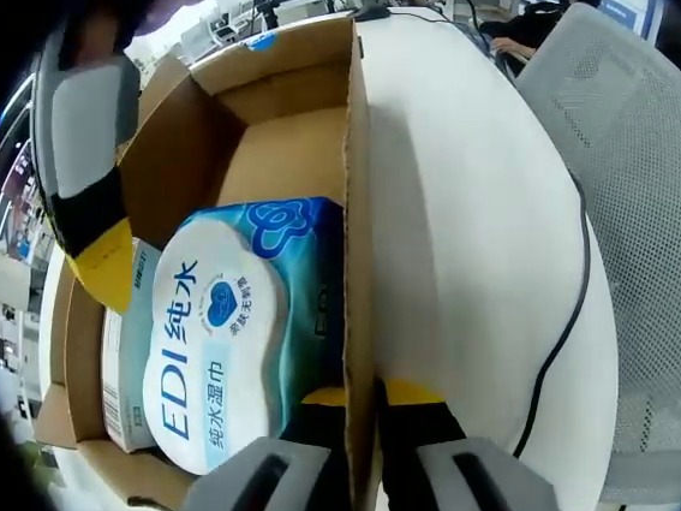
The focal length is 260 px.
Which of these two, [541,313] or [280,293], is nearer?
[280,293]

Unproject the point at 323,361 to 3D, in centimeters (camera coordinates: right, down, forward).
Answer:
(-0.7, 4.1, 9.2)

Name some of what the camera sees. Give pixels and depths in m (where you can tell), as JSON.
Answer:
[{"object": "black cable", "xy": [579, 303]}, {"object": "mesh chair", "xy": [653, 167]}, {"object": "open shoe box", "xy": [287, 155], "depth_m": 0.192}, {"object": "white table", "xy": [461, 215], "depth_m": 0.142}, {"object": "wet-wipe pack", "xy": [227, 336], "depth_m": 0.077}]

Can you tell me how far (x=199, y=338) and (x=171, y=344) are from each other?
0.059 ft

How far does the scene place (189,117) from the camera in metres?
0.164

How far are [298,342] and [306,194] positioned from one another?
114 millimetres

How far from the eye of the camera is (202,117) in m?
0.179

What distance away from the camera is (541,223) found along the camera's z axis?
128 millimetres

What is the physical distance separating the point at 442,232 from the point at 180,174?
0.638 feet

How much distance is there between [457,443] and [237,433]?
68 millimetres

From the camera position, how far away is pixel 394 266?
0.139 m

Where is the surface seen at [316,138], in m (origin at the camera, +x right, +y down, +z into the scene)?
(-0.021, -0.096, 0.193)

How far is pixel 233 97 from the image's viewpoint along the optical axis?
189mm

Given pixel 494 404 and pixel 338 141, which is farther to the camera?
pixel 338 141

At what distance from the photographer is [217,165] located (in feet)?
0.668

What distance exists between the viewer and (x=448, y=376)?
0.357 ft

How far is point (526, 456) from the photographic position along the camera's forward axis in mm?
76

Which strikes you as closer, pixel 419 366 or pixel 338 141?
pixel 419 366
